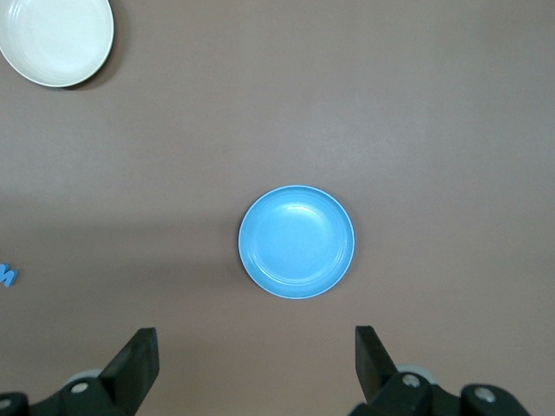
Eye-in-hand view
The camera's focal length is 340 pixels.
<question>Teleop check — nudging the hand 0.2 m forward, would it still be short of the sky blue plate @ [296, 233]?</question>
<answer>yes</answer>
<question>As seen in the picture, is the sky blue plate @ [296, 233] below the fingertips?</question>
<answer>No.</answer>
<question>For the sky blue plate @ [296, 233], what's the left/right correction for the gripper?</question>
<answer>That's 4.4 cm right.</answer>
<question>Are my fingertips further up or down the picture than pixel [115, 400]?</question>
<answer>In the picture, the fingertips appear further up.</answer>
